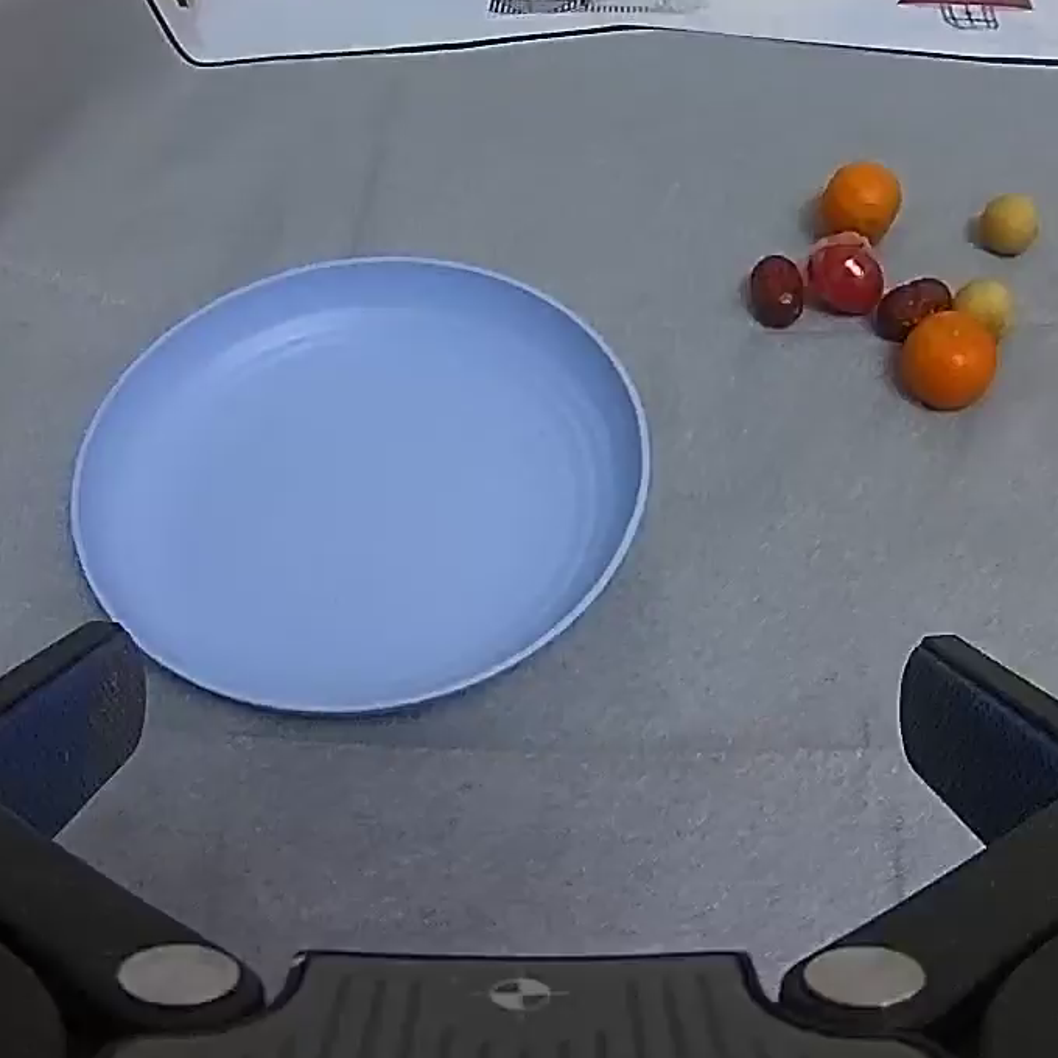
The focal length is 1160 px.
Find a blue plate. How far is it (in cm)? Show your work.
Pixel: (375, 476)
Endpoints: (87, 576), (635, 394)
Span in pixels = √((635 - 87)² + (576 - 394)²) = 577 px
Physical span ≈ 20.0 cm
Distance from the camera = focal length × physical span / span in pixels = 1160 × 20.0 / 577 = 40.2 cm
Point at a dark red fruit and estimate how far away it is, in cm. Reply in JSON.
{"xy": [772, 287], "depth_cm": 45.9}
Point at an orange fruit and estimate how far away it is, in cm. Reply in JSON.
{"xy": [945, 364], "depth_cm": 41.4}
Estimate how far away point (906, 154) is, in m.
0.53
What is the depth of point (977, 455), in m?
0.41
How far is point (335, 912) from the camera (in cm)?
30.5
